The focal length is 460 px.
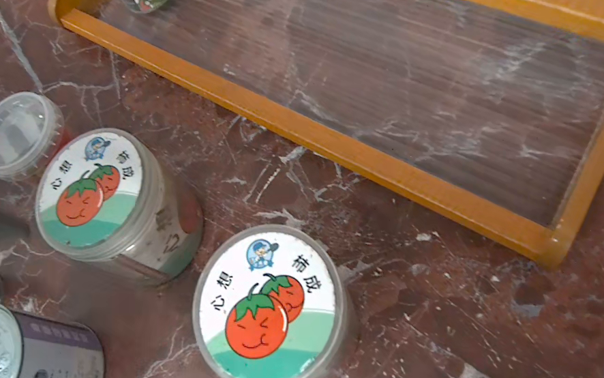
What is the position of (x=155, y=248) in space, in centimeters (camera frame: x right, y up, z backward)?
(-10.1, -3.8, -31.5)

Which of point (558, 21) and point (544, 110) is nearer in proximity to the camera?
point (558, 21)

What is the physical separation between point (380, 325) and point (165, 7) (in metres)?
0.352

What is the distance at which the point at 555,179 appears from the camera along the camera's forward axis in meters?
0.320

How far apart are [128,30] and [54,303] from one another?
0.256 m

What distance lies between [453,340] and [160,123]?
0.970ft

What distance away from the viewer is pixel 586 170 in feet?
0.914

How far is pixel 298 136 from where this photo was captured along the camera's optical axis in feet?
1.147

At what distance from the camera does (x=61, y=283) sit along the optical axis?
1.233ft

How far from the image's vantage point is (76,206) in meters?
0.294

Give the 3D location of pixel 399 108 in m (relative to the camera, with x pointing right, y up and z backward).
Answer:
(0.077, 0.059, -0.368)

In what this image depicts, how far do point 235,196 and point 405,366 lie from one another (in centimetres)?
17.5

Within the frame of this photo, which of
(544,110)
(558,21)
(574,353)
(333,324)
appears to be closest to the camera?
(558,21)

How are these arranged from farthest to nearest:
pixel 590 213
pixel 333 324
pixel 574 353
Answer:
pixel 590 213 → pixel 574 353 → pixel 333 324

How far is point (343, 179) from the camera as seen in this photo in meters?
0.356

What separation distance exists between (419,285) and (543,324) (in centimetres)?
7.8

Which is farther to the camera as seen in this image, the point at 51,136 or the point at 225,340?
the point at 51,136

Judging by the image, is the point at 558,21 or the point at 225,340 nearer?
the point at 558,21

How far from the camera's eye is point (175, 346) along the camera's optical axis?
1.099 feet

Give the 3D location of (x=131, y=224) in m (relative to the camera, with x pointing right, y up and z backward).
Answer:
(-0.107, -0.021, -0.283)

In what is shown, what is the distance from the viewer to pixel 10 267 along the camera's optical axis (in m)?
0.393

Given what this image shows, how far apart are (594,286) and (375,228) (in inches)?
5.57

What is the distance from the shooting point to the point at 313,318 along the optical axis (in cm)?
23.5
